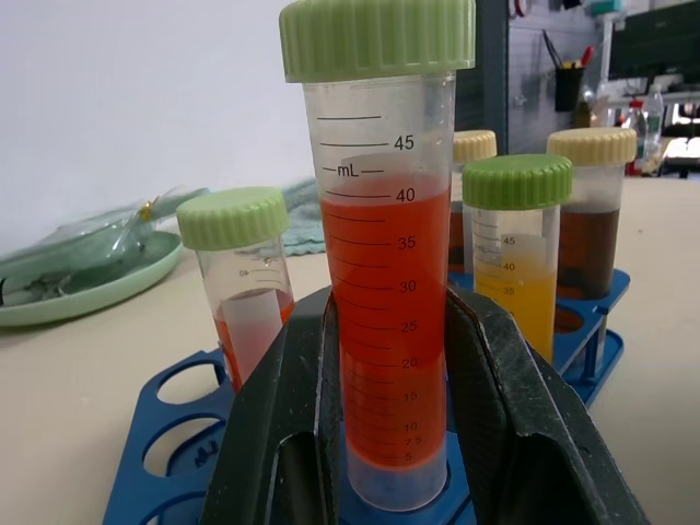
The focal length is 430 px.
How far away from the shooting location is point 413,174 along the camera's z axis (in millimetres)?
77

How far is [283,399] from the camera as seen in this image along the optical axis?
2.46 inches

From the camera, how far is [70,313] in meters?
0.342

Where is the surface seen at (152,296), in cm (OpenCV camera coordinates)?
(-17.6, 2.9, 38.0)

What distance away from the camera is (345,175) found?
3.08 inches

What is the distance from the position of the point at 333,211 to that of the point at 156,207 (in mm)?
370

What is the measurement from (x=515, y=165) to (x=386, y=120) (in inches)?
3.26

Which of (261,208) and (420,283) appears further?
(261,208)

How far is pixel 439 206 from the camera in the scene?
8.2cm

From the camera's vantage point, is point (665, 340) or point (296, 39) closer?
point (296, 39)

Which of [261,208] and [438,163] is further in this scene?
[261,208]

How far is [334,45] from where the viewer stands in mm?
65

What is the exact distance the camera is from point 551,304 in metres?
0.152

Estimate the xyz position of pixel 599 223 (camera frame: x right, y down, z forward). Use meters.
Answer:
(0.111, -0.018, 0.191)

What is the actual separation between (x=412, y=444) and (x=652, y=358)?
0.189 m

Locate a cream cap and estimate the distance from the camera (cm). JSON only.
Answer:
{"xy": [592, 147], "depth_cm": 18.0}

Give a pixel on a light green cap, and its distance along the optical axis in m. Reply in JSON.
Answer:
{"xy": [378, 44], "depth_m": 0.065}

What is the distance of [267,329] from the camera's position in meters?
0.143

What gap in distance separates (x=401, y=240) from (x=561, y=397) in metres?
0.036
